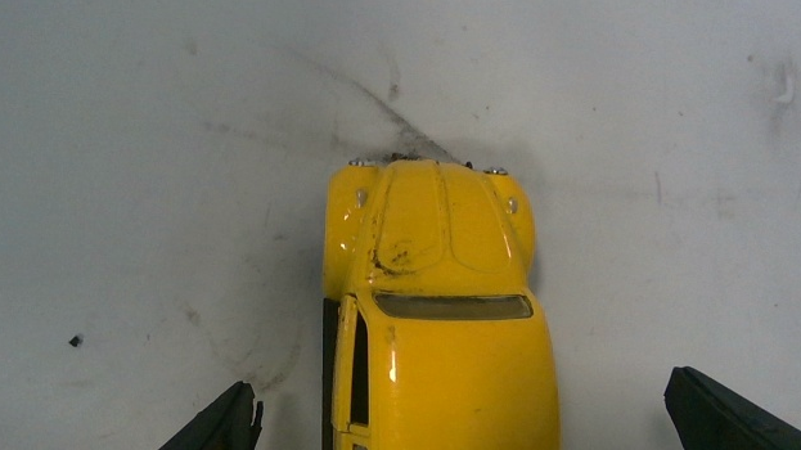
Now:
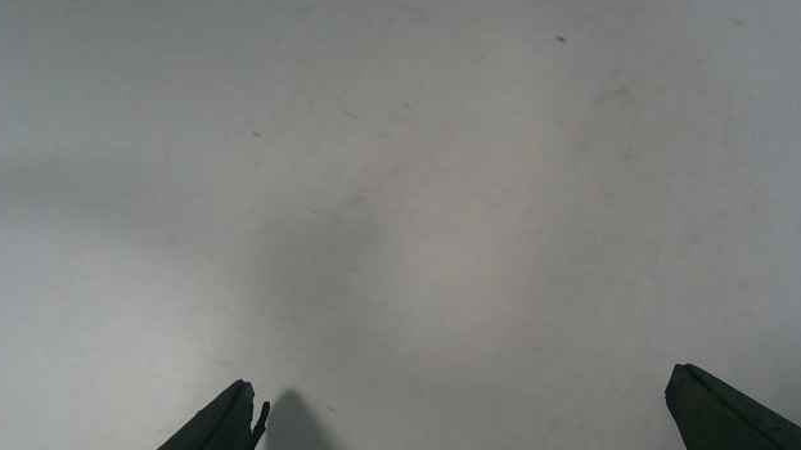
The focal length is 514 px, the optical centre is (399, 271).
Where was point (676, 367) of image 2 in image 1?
on the gripper
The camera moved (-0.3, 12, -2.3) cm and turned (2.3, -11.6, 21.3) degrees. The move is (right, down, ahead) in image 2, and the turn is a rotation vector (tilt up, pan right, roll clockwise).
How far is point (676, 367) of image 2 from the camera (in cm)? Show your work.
Match in image 1: it moves with the camera, so can't triangulate
Depth ≈ 9.5 cm
